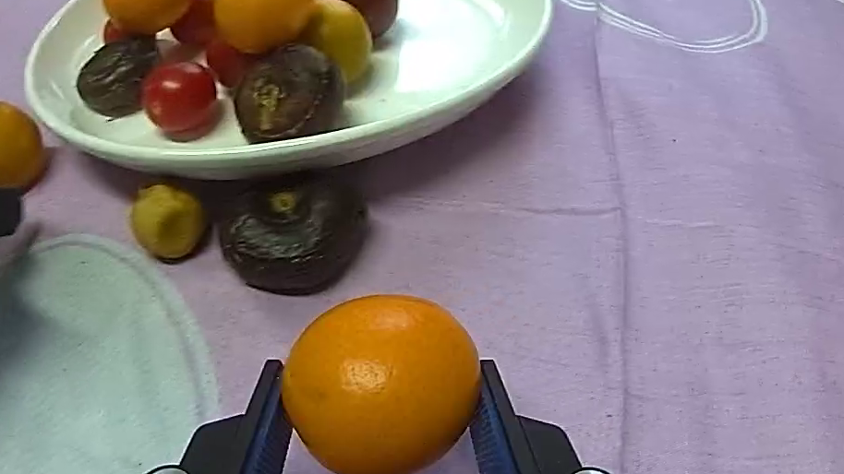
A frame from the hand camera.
### Tell me the width of the orange at [380, 385] in the real world. Report lengths in millimetres. Leave out the unit.
37

### Find the depth of the small yellow fruit at [165, 218]. Report lengths in millimetres. Leave out the unit.
179

### What depth does the camera see the dark fruit at [288, 93] at (millimetres)? Leave out the unit.
192

